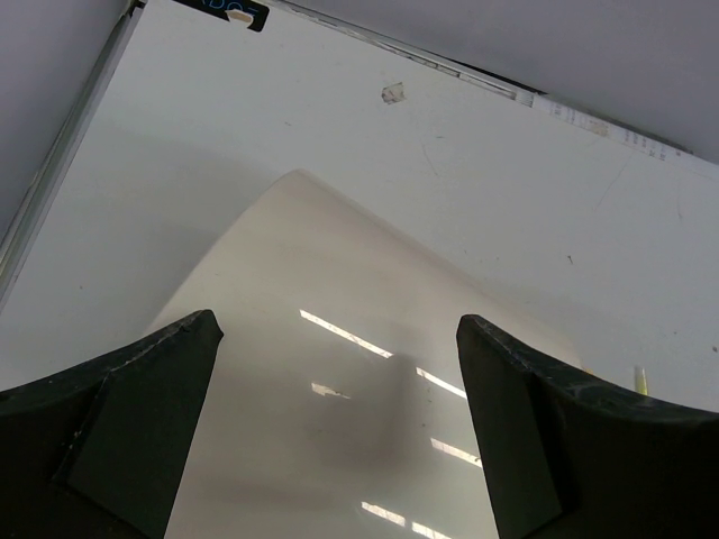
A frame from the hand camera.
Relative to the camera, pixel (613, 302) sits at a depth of 48.6 cm.
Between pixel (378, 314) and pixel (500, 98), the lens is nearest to pixel (378, 314).
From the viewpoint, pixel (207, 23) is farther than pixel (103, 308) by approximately 7.6 cm.
